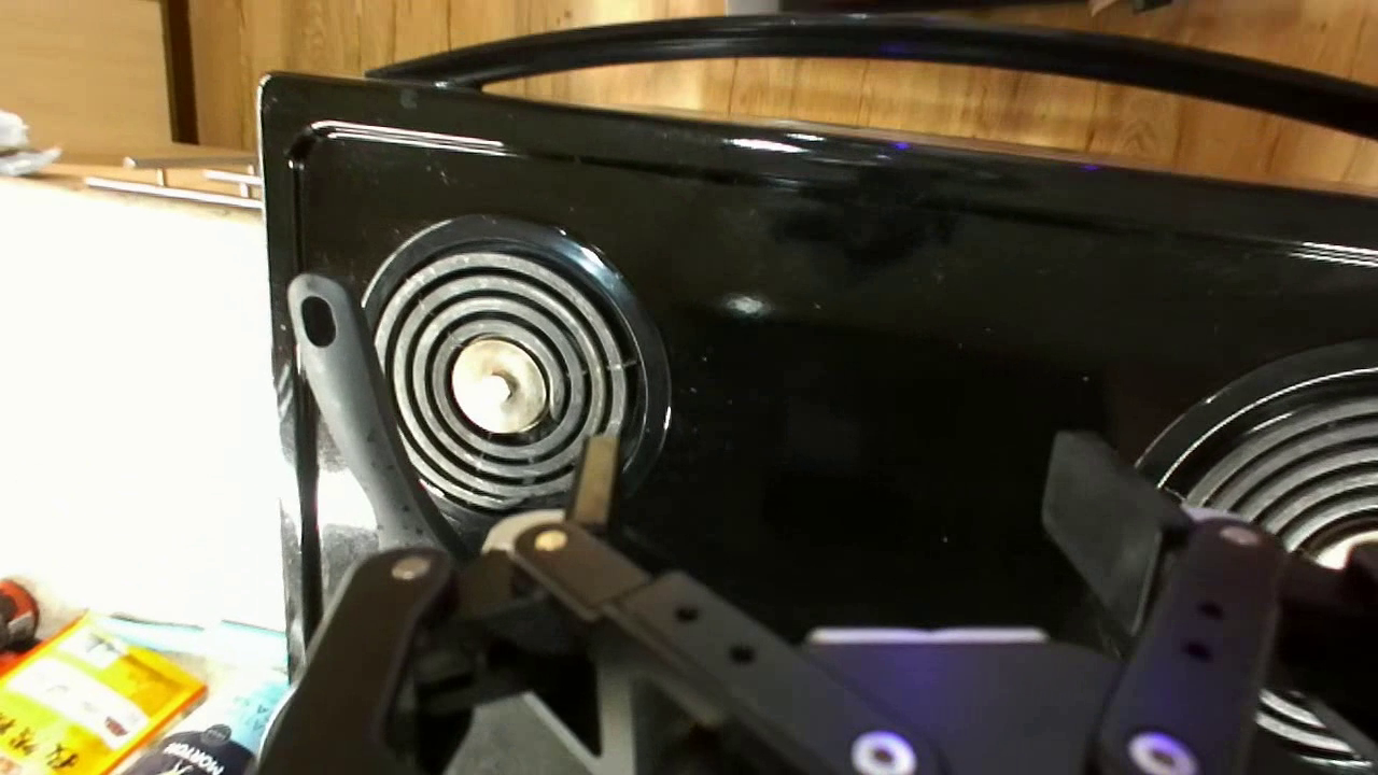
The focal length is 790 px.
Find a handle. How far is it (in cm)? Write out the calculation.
Pixel: (337, 356)
Edges: (334, 438), (393, 411)
Size in the image = sqrt((393 - 334)^2 + (438 - 411)^2) = 65 px
True size: about 2.9 cm
Distance = focal length * true size / size in the image = 790 * 2.9 / 65 = 35.2 cm
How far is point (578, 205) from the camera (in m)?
0.409
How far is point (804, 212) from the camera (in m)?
0.389
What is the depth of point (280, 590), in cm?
57.9
